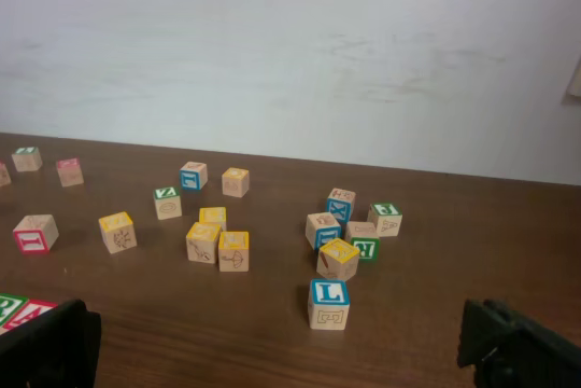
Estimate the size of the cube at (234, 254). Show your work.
Physical size ~ 4.0 cm
Edges: (234, 232), (234, 271)
Size in the image = 271 - 232 = 39 px
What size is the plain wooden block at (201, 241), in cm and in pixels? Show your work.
Physical size ~ 4.0 cm
Edges: (199, 260), (205, 223)
Size in the image = sqrt((205 - 199)**2 + (260 - 223)**2) = 37 px
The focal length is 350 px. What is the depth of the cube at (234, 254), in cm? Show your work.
Distance = focal length * physical size / size in the image = 350 * 4.0 / 39 = 35.9 cm
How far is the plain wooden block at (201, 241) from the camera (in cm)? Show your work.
Distance = focal length * physical size / size in the image = 350 * 4.0 / 37 = 37.8 cm
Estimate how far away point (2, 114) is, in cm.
70.7
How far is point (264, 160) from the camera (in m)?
0.63
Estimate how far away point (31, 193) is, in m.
0.50
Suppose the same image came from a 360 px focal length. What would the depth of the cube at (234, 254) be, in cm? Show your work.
Distance = focal length * physical size / size in the image = 360 * 4.0 / 39 = 36.9 cm
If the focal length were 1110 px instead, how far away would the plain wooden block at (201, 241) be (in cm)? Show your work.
Distance = focal length * physical size / size in the image = 1110 * 4.0 / 37 = 120.0 cm
